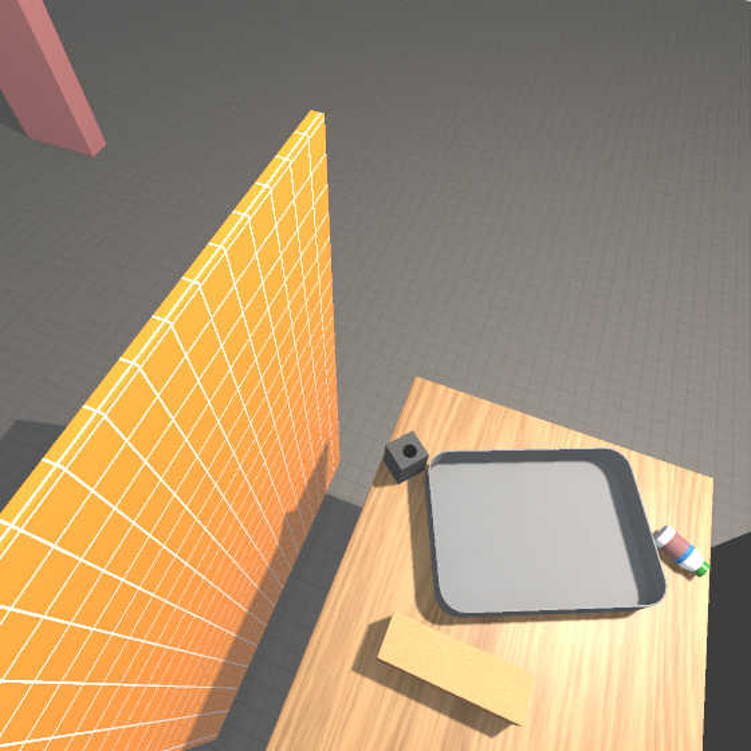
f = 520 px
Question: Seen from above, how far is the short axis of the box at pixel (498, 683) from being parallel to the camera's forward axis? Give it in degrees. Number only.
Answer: 23

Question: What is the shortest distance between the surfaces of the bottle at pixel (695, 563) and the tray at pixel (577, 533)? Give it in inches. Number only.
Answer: 0.8

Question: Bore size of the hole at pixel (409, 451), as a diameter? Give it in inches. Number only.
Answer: 1.1

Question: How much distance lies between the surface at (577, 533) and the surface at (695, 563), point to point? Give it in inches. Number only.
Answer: 7.9

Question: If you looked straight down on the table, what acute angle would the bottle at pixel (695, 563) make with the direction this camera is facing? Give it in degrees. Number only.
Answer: 47

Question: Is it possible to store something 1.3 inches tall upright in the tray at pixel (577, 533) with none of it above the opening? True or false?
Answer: True.

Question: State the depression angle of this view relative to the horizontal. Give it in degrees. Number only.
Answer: 59

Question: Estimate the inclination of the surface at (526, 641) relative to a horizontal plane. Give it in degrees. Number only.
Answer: 0

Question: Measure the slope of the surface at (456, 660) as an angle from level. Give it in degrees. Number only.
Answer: 0

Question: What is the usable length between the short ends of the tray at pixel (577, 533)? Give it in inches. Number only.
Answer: 15.1

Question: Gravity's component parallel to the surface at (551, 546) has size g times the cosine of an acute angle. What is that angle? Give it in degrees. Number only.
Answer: 90

